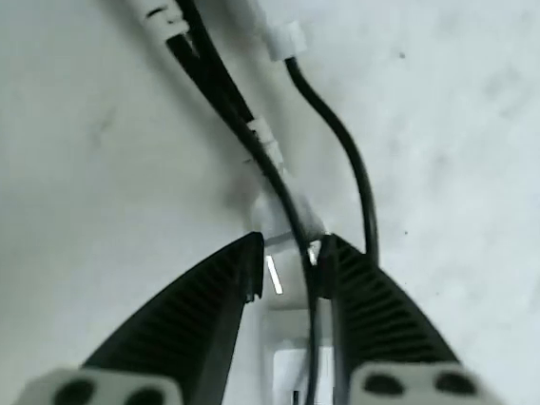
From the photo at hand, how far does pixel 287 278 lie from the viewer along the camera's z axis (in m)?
0.140

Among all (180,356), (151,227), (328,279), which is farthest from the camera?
(151,227)

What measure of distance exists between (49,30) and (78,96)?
1.8 centimetres

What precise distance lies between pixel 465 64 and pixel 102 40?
105mm

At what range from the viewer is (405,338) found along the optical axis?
3.45 inches

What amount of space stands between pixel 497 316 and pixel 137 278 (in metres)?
0.124

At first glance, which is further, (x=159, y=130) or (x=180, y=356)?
(x=159, y=130)

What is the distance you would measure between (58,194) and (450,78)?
4.77 inches

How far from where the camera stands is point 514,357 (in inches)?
6.08

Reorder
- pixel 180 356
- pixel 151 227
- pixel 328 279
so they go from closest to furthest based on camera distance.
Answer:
pixel 180 356, pixel 328 279, pixel 151 227

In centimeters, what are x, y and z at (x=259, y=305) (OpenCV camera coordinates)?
(-0.4, 3.4, 14.3)

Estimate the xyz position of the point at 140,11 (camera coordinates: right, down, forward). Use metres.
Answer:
(-0.032, -0.048, 0.108)

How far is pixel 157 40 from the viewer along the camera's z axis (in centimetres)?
12.0

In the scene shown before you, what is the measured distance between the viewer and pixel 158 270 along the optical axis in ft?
0.450

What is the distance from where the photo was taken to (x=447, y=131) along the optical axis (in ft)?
0.431

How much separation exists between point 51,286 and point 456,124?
0.441ft

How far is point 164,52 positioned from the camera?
0.397 ft

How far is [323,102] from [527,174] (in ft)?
0.245

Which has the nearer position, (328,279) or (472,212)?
(328,279)

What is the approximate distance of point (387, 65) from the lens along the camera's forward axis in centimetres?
12.5

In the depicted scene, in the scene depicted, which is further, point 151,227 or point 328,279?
point 151,227

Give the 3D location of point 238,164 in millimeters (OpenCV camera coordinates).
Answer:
(-10, -11, 130)

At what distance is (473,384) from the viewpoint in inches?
2.86
